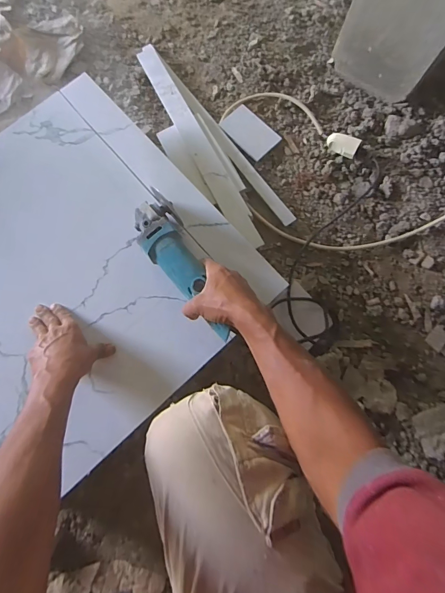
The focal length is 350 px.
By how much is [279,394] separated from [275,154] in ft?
1.825

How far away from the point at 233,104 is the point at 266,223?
314 millimetres

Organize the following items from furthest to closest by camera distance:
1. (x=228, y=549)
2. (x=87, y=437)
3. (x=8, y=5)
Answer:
(x=8, y=5)
(x=87, y=437)
(x=228, y=549)

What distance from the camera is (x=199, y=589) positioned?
1.343 ft

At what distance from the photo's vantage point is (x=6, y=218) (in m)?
0.608

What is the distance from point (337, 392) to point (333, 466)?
69 millimetres

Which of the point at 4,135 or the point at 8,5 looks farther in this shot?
the point at 8,5

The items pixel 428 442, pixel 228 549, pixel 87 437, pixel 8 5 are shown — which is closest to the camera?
pixel 228 549

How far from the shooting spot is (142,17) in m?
0.794

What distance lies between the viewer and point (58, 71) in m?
0.747

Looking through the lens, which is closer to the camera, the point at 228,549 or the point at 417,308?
the point at 228,549

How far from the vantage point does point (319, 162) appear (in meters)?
0.757

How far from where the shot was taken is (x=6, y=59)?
71.9 cm

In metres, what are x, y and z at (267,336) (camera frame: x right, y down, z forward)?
(0.053, 0.041, 0.448)

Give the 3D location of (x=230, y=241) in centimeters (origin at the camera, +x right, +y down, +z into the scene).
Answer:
(1.3, -10.7, 61.4)

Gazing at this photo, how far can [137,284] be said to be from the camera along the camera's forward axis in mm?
605

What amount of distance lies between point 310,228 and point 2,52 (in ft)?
2.776

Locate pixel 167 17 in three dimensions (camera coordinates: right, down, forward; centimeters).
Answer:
(-14.6, -74.5, 79.1)

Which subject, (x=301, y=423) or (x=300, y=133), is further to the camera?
(x=300, y=133)

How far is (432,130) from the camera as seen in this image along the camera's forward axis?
0.770 metres

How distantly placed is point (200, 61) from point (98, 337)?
2.297ft

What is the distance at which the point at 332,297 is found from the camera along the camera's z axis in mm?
741

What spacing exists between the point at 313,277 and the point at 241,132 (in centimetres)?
36.3
